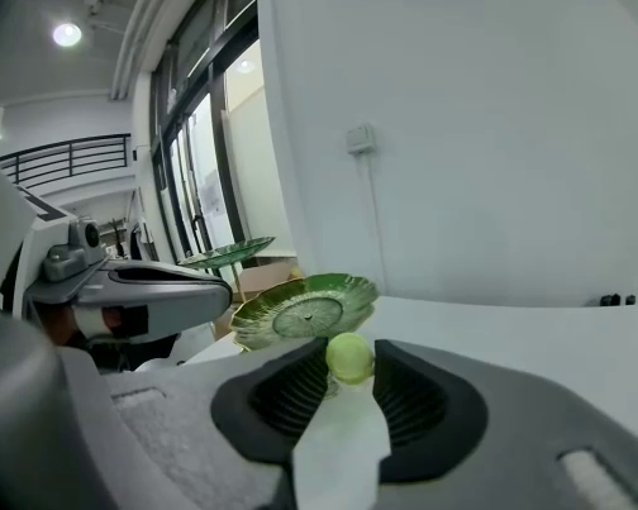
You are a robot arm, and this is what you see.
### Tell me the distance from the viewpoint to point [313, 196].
0.70 m

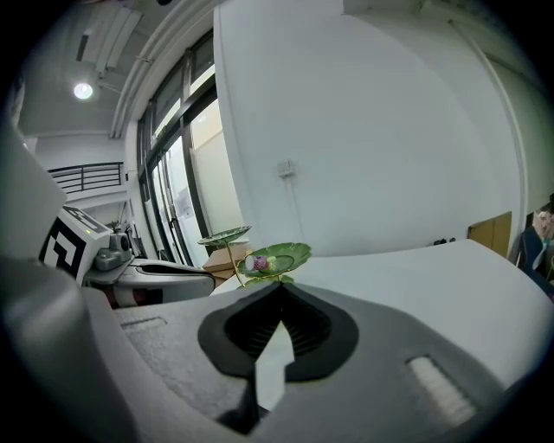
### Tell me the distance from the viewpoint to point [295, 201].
0.72 m

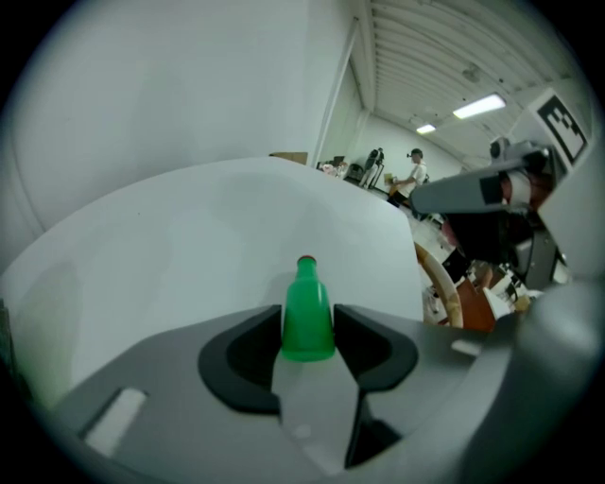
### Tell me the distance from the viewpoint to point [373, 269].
0.18 m

